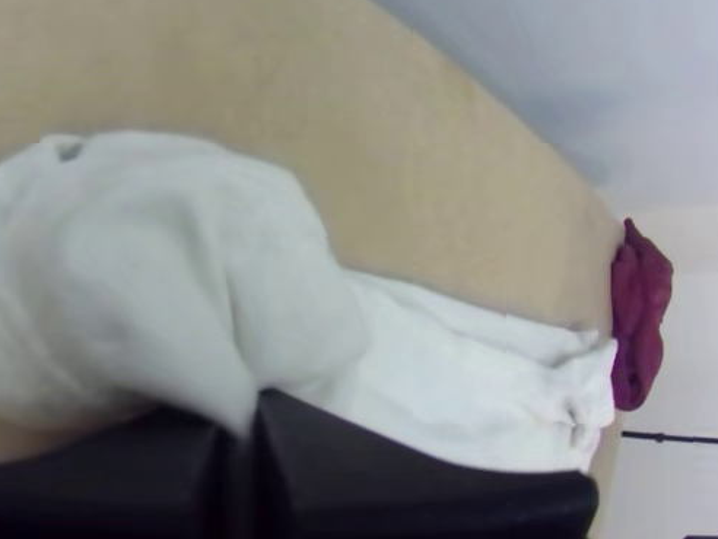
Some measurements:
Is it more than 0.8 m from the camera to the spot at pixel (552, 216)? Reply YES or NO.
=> NO
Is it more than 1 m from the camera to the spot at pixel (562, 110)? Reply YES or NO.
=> NO
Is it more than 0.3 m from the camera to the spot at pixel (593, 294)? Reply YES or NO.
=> YES
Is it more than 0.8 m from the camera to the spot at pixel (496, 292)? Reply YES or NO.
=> NO
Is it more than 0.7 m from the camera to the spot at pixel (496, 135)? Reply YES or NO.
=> NO
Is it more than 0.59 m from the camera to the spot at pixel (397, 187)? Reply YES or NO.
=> NO
